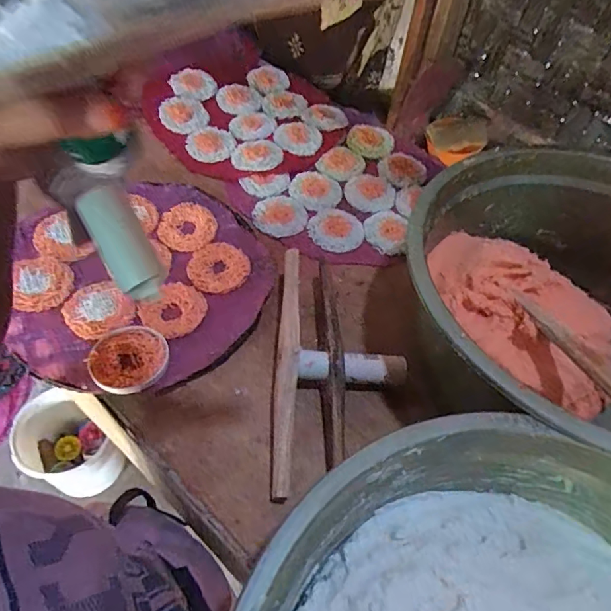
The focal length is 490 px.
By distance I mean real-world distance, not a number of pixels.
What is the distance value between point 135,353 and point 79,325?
0.257 ft

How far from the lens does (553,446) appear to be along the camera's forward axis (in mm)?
388

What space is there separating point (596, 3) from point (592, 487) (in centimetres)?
69.1

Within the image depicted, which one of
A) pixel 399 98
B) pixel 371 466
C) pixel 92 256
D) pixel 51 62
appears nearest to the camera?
pixel 51 62

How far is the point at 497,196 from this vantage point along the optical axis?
2.084ft

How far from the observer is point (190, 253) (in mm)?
662

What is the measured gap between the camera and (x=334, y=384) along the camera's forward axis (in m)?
0.526

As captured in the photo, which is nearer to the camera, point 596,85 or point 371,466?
point 371,466

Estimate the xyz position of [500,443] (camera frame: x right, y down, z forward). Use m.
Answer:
(0.157, 0.111, 0.392)

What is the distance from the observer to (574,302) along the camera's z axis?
0.603m

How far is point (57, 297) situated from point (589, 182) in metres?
0.688

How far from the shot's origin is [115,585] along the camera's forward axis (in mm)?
279

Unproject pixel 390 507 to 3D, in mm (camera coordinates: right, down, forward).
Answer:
(74, 175, 422)

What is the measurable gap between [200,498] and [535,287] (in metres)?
0.452

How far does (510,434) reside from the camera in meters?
0.377

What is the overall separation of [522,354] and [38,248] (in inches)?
23.58

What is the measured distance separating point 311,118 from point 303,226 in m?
0.246

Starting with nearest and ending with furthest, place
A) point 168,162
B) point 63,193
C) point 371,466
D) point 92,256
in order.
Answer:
point 63,193, point 371,466, point 92,256, point 168,162

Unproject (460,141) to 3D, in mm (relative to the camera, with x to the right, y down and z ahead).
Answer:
(280, -295, 880)

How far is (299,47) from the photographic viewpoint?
36.94 inches

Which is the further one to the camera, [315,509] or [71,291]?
[71,291]

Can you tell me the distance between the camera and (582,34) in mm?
743
